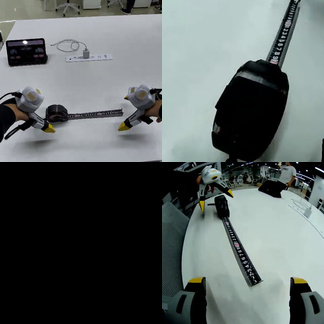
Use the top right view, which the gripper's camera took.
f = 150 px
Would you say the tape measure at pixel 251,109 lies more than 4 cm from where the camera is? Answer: yep
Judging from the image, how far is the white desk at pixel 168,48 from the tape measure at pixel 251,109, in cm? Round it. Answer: I get 19 cm.
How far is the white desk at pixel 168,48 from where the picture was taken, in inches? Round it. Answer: About 8 in.
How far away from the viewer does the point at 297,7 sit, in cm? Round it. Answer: The point at 297,7 sits about 29 cm away.
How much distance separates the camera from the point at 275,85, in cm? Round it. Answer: The depth is 9 cm.
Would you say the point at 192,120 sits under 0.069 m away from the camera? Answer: nope
